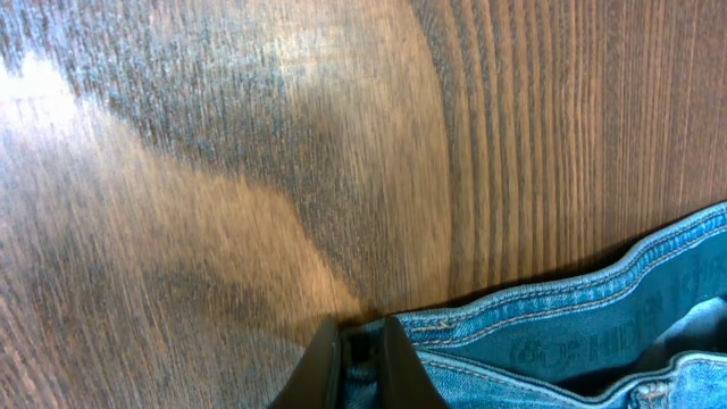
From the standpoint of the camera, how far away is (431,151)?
0.10 m

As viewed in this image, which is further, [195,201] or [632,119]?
[632,119]

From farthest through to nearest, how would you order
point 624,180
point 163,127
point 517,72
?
1. point 624,180
2. point 517,72
3. point 163,127

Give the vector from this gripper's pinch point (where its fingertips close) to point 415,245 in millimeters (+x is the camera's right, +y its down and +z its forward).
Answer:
(15, -23, 6)

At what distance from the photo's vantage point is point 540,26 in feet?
0.33

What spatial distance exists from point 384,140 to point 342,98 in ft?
0.05

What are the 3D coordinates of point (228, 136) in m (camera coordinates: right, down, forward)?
(-0.030, -0.015, 0.081)

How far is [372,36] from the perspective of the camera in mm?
86

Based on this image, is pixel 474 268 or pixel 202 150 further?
pixel 474 268

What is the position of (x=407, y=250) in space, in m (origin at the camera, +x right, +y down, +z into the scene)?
(0.012, 0.012, 0.100)

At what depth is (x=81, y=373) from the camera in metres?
0.08

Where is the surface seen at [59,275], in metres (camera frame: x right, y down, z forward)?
(-0.064, 0.015, 0.076)

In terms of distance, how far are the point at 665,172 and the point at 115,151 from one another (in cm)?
16.4

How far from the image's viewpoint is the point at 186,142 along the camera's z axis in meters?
0.08

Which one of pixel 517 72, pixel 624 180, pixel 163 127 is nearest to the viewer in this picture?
pixel 163 127

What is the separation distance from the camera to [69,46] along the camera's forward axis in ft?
0.23

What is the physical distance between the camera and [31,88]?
0.224 feet

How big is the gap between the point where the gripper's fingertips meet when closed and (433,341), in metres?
0.02

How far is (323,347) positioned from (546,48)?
9.8cm

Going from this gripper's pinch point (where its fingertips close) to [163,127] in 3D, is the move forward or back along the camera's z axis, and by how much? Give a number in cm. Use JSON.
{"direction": "back", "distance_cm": 1.9}

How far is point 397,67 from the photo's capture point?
8.9cm

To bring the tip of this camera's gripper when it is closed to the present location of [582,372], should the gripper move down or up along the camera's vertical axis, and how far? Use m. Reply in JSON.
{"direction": "down", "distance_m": 0.024}

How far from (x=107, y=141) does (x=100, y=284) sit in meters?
0.03

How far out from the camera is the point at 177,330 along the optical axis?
0.282 ft

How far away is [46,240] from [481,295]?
10.9 cm

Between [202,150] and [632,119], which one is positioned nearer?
[202,150]
